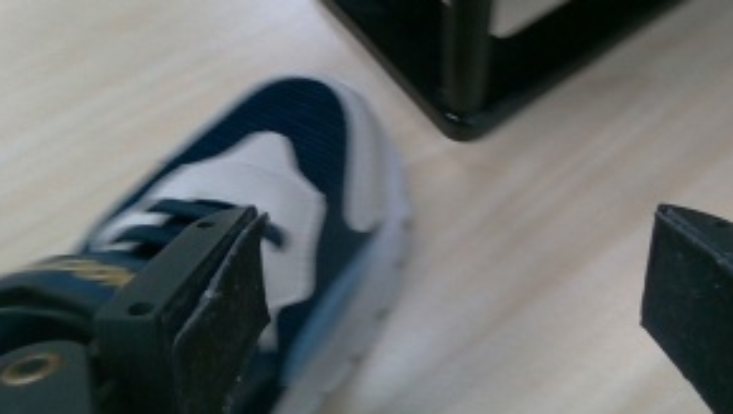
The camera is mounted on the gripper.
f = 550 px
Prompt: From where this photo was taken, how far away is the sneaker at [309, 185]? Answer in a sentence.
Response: The sneaker at [309, 185] has a depth from the camera of 17.2 centimeters.

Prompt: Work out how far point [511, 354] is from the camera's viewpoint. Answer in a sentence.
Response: From where the picture was taken, point [511, 354] is about 18.9 centimeters away.

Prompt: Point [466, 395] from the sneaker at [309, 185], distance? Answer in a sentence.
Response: The Euclidean distance from point [466, 395] to the sneaker at [309, 185] measures 8.9 centimeters.

